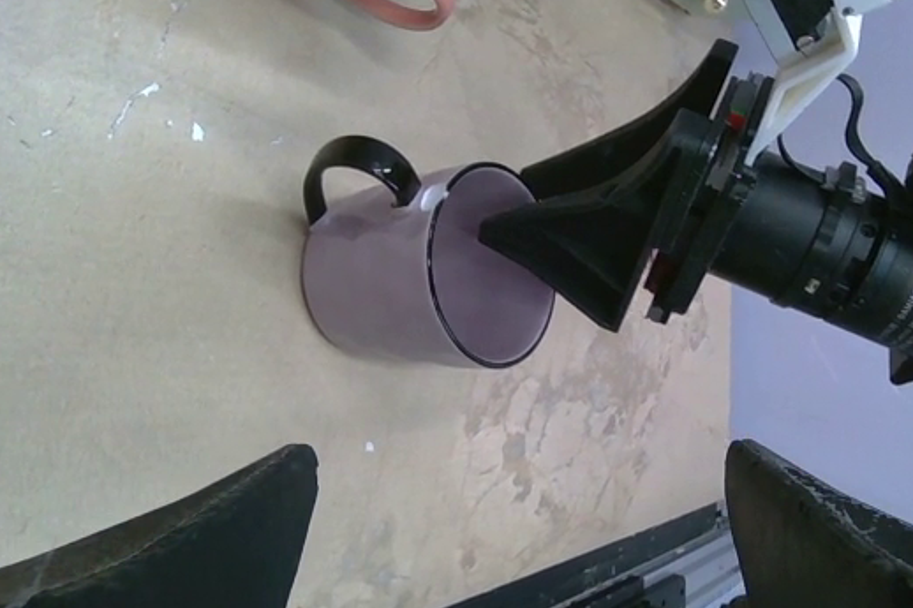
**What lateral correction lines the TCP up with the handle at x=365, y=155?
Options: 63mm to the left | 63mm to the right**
63mm to the left

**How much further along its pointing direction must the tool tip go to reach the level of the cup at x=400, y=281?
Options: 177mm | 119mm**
119mm

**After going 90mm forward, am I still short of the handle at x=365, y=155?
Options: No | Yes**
Yes

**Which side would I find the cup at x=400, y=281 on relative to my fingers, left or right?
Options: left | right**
left

